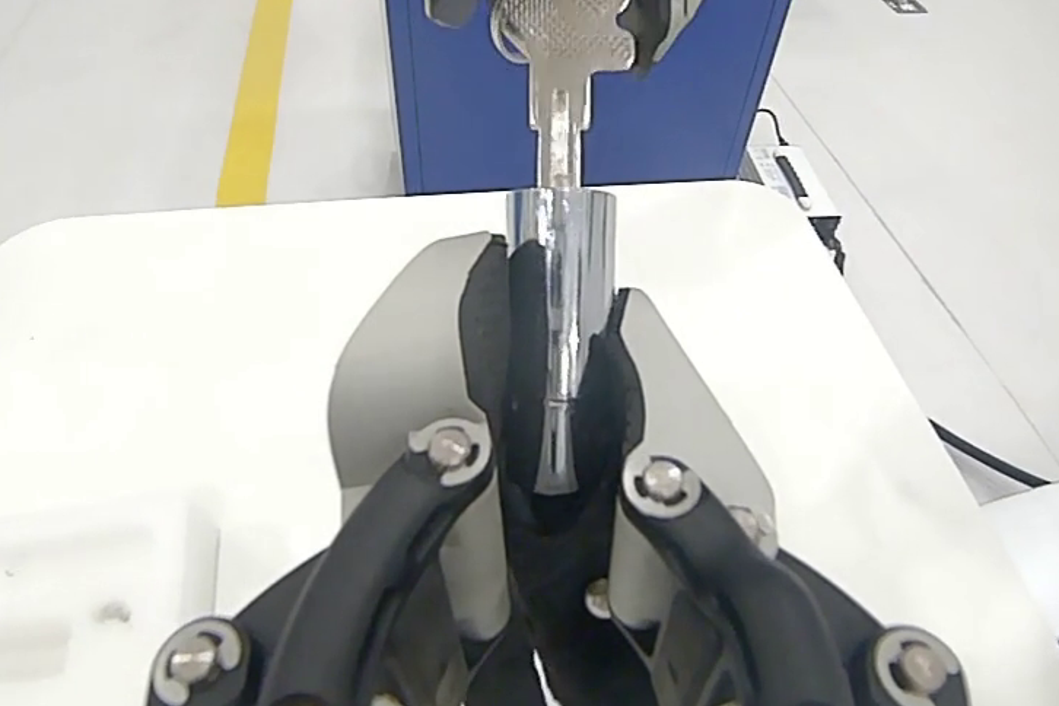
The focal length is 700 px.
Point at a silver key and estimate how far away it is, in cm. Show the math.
Position in the image: (557, 5)
Edge pixels: (497, 49), (633, 46)
Size in the image = sqrt((633 - 497)**2 + (49 - 46)**2) = 136 px
True size ~ 2.5 cm
Distance = focal length * true size / size in the image = 700 * 2.5 / 136 = 12.9 cm
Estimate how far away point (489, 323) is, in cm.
11.0
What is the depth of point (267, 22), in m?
1.877
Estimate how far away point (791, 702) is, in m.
0.061
